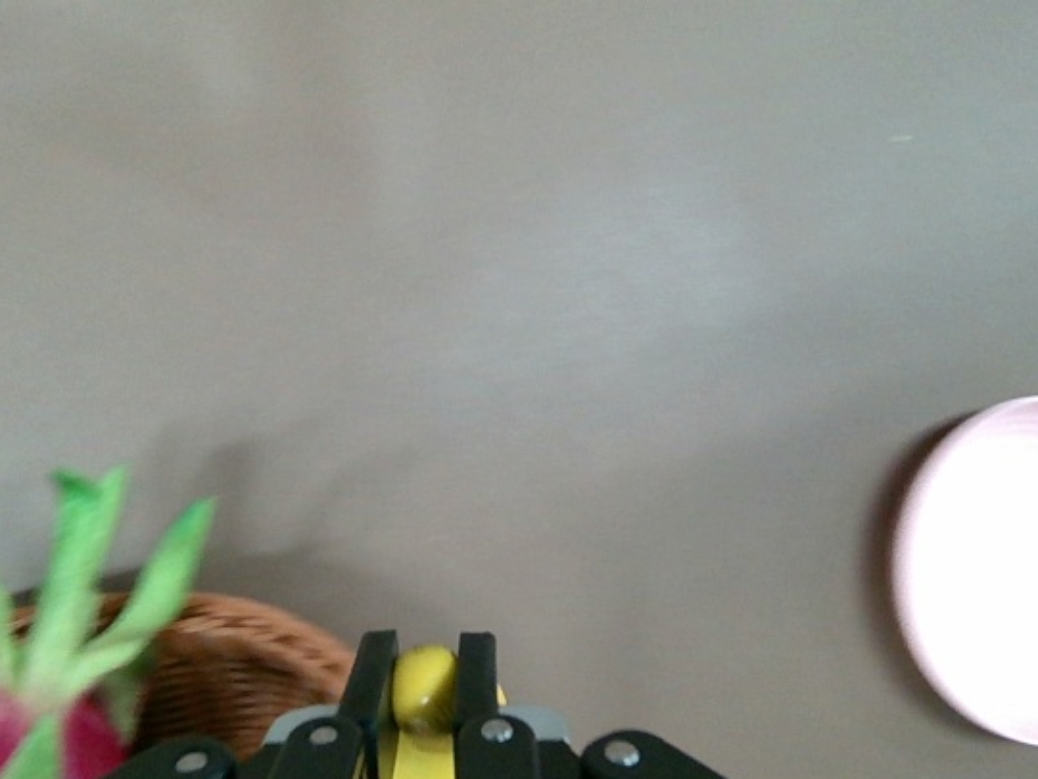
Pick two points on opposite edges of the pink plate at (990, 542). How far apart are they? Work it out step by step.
True size ≈ 17.9 cm
Edges: (989, 409), (989, 728)
Size in pixels = 728 − 409 = 319 px
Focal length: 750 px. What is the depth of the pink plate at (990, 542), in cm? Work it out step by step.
Distance = focal length × true size / size in pixels = 750 × 17.9 / 319 = 42.1 cm
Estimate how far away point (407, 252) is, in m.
0.398
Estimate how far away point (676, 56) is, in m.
0.424
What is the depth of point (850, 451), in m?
0.427
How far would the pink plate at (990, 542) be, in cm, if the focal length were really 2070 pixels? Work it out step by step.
Distance = focal length × true size / size in pixels = 2070 × 17.9 / 319 = 116.2 cm
